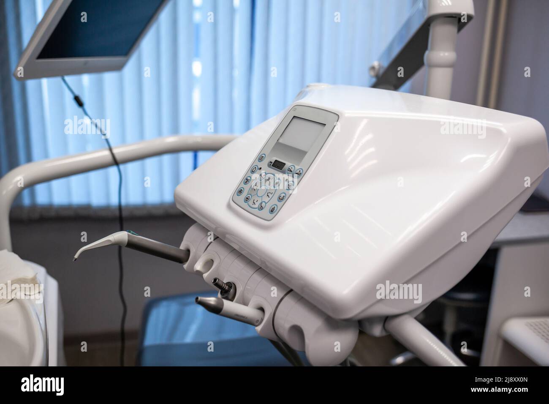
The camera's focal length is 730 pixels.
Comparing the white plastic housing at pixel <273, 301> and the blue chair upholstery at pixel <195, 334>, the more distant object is the blue chair upholstery.
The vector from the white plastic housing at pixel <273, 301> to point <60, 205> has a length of 1.78 m.
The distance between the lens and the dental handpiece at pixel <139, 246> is 1.19 m.
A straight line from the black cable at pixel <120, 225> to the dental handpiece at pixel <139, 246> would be 0.89 m long.
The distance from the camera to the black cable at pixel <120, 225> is 2.05 m.
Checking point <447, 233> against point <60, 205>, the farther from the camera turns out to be point <60, 205>.
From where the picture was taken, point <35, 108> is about 2.56 m away.
